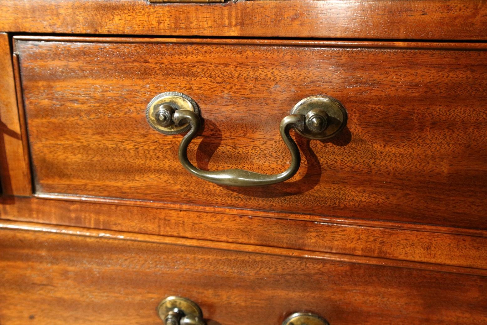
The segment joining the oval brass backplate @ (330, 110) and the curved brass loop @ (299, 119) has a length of 20 mm.
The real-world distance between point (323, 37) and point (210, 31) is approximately 60 mm.
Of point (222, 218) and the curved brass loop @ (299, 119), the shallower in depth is the curved brass loop @ (299, 119).
